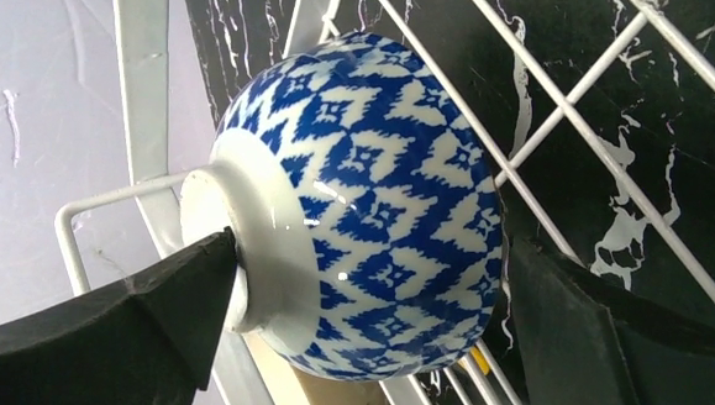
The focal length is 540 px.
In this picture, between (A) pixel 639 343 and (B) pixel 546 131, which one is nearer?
(A) pixel 639 343

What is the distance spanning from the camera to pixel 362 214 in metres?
0.125

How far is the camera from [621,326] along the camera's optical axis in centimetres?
7.8

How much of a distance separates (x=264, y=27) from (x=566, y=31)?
8.63 inches

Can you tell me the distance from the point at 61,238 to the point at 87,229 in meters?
0.312

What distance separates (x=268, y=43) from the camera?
0.333 m

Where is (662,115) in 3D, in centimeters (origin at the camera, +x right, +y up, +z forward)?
(8.3, 2.4, 13.9)

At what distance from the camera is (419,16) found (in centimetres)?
20.9

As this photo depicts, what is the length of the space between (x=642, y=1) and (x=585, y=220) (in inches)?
2.76

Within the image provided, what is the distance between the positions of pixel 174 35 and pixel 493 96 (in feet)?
1.192

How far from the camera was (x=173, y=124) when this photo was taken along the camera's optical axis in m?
0.493

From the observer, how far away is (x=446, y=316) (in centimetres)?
13.6

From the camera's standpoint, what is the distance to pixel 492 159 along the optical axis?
0.200 meters

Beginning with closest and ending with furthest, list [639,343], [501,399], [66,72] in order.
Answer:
[639,343] → [501,399] → [66,72]

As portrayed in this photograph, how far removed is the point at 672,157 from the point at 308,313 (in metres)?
0.107

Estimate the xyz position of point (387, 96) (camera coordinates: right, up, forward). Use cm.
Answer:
(0.8, 2.6, 13.2)

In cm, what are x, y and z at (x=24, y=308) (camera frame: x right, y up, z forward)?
(-28.0, -8.8, 47.2)

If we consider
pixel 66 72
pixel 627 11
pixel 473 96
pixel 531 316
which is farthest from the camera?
pixel 66 72

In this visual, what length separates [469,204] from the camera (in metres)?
0.128

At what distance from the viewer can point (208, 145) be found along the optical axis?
0.502 meters

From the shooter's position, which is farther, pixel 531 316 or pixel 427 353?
pixel 427 353

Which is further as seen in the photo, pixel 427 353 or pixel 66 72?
pixel 66 72

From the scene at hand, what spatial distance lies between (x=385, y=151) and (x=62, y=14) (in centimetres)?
40.5
